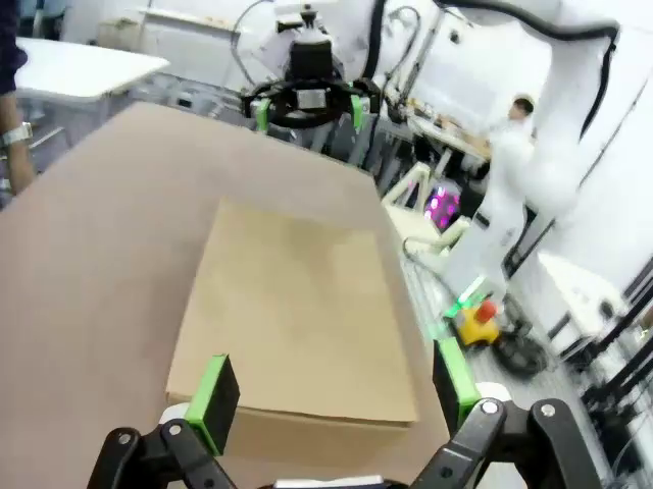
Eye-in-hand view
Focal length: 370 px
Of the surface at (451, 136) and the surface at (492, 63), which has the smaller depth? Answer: surface at (451, 136)
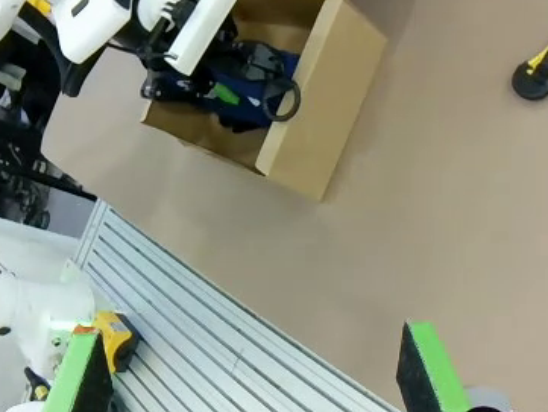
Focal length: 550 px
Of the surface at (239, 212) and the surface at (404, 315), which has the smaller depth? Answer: surface at (404, 315)
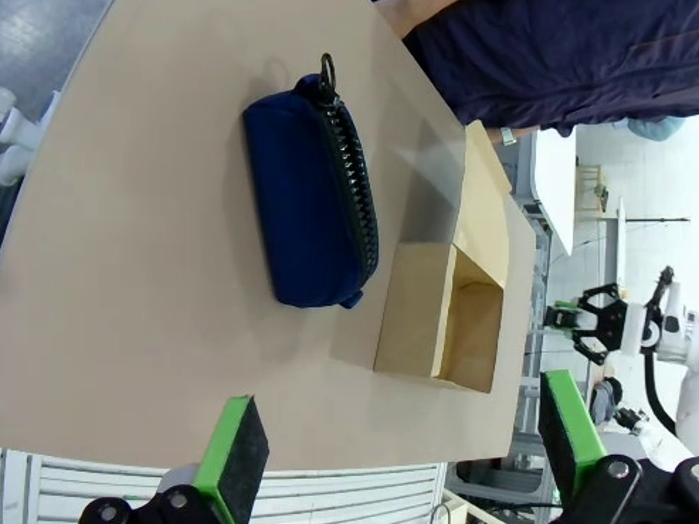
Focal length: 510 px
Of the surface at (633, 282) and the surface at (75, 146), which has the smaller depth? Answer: surface at (75, 146)
